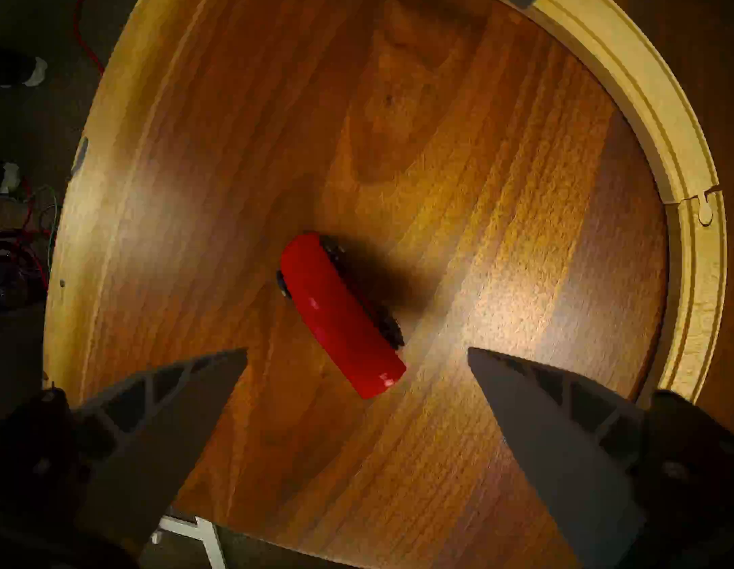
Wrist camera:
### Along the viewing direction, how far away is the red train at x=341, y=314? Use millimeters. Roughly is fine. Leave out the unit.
124

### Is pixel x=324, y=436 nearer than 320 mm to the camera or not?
Yes

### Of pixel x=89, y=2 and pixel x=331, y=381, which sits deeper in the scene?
pixel x=89, y=2

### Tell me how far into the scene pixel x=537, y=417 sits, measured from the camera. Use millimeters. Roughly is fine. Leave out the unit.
79

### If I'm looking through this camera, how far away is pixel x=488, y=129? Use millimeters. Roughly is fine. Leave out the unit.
148

